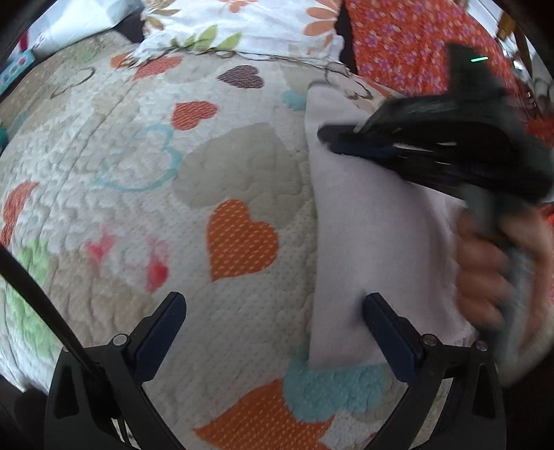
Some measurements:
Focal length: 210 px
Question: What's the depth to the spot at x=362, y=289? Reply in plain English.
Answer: From the viewpoint of this photo, the spot at x=362, y=289 is 11.7 cm away.

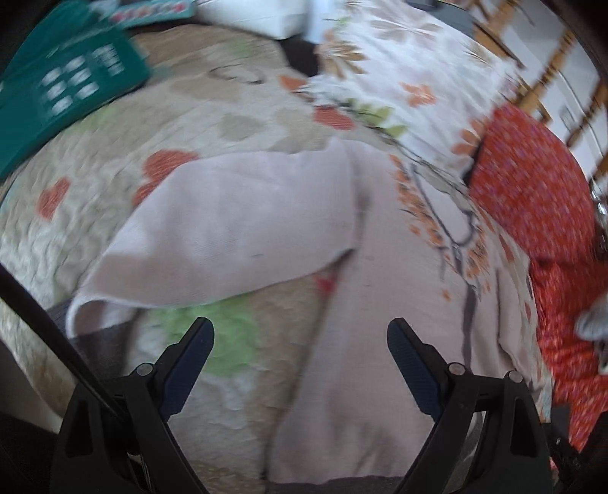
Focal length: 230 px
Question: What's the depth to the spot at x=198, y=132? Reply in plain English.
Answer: From the viewpoint of this photo, the spot at x=198, y=132 is 22.7 cm away.

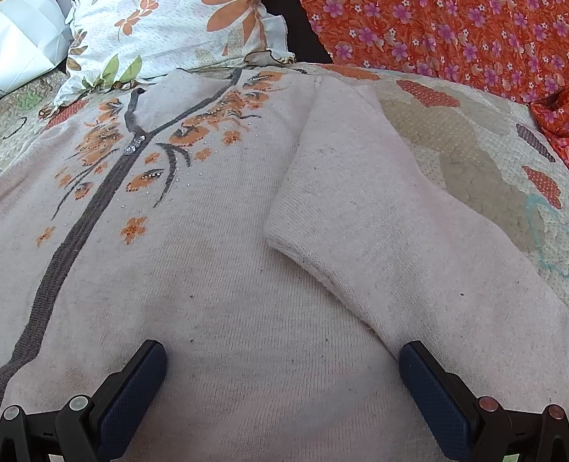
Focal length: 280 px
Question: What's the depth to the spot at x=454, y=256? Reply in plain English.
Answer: From the viewpoint of this photo, the spot at x=454, y=256 is 12.5 cm away.

